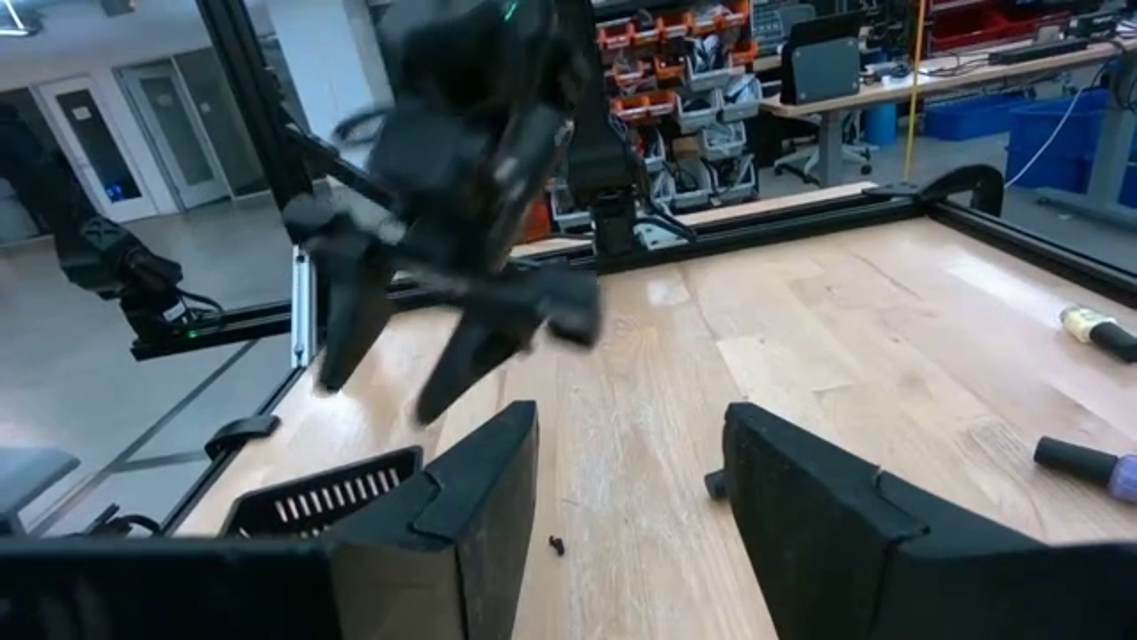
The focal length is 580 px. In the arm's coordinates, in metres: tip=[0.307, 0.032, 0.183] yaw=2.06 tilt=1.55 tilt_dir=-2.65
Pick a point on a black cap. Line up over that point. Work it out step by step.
Black cap: at (1088, 463)
Going straight down, the gripper lands: below the image
Gap right in the image ≈ 0.220 m
Gap up in the image ≈ 0.150 m
Image right, in the arm's axes = (cos(yaw), sin(yaw)) = (cos(2.06), sin(2.06)) = (-0.470, 0.883)
Image up, in the arm's axes = (-sin(yaw), cos(yaw)) = (-0.883, -0.470)
Move = gap right * image right + gap up * image up = 0.220 * (-0.470, 0.883) + 0.150 * (-0.883, -0.470) = (-0.236, 0.124) m
New position = tip + move = (0.307, 0.032) + (-0.236, 0.124) = (0.071, 0.156) m
Length of the move = sqrt((-0.236)^2 + 0.124^2) = 0.267 m
Already lined up (within 0.02 m)? 0.267 >= 0.02, so no
